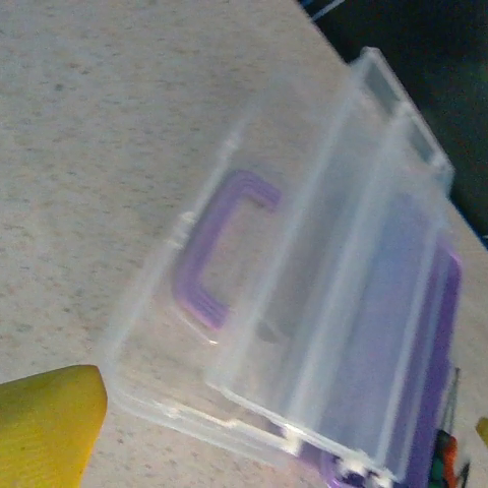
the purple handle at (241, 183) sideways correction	5.1 cm left
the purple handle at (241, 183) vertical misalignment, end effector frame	3.5 cm down
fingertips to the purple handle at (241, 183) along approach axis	25.4 cm
